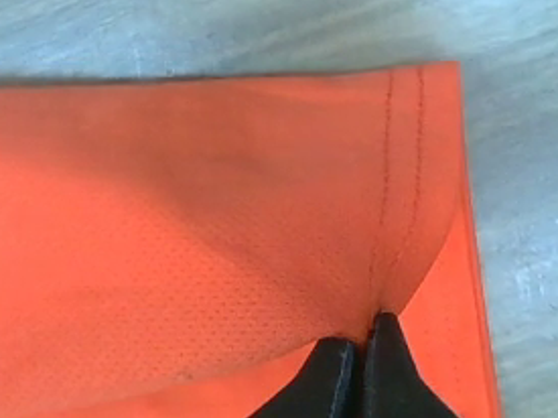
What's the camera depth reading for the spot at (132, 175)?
approximately 8.3 inches

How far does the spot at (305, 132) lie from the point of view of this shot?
approximately 8.0 inches

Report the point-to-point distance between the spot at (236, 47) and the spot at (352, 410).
approximately 4.7 inches

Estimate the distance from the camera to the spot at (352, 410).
approximately 4.1 inches

